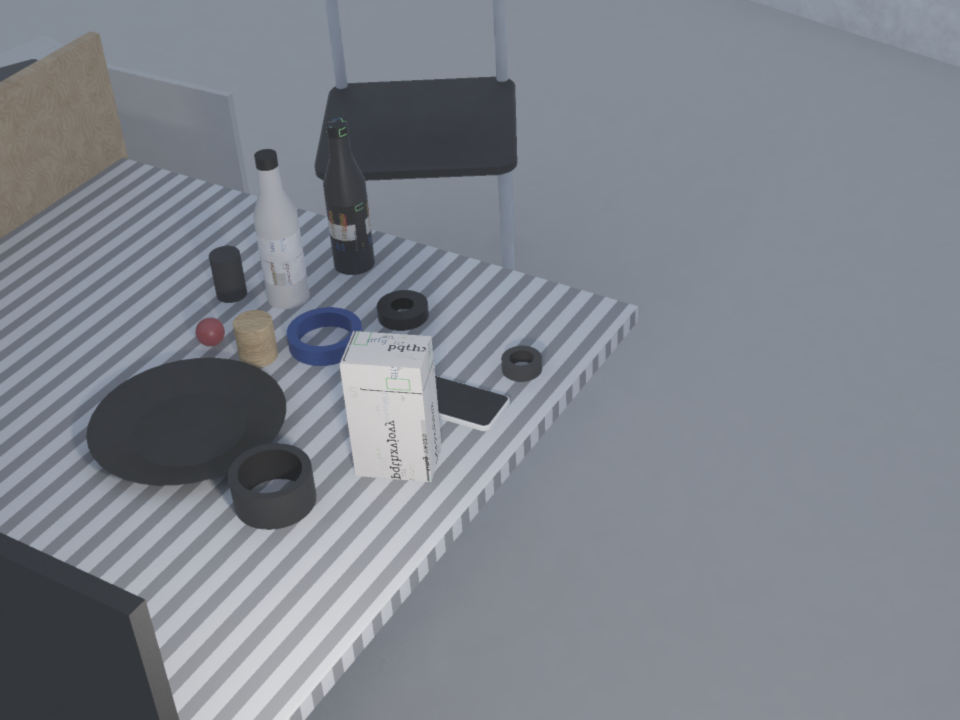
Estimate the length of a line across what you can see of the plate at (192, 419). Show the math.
True size ≈ 24.8 cm
Endpoints: (88, 446), (284, 397)
Size in the image = √((284 − 88)² + (446 − 397)²) = 202 px
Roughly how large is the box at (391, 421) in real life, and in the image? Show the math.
True size ≈ 18.1 cm
Endpoints: (384, 333), (397, 478)
Size in the image = √((397 − 384)² + (478 − 333)²) = 146 px
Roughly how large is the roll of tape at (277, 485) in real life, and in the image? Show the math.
True size ≈ 9.5 cm
Endpoints: (231, 493), (313, 479)
Size in the image = √((313 − 231)² + (493 − 479)²) = 83 px
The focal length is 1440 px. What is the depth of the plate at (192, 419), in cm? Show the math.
Depth = focal length × true size / size in the image = 1440 × 24.8 / 202 = 176.8 cm
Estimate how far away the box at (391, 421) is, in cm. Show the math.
Depth = focal length × true size / size in the image = 1440 × 18.1 / 146 = 178.5 cm
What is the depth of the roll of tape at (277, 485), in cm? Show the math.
Depth = focal length × true size / size in the image = 1440 × 9.5 / 83 = 164.8 cm
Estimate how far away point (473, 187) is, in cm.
389.4
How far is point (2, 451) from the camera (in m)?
1.809
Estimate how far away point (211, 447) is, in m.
1.787
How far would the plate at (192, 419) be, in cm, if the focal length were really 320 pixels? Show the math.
Depth = focal length × true size / size in the image = 320 × 24.8 / 202 = 39.3 cm
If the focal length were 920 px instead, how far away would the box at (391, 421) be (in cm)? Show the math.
Depth = focal length × true size / size in the image = 920 × 18.1 / 146 = 114.1 cm
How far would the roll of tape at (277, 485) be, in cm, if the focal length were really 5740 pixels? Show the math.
Depth = focal length × true size / size in the image = 5740 × 9.5 / 83 = 657.0 cm
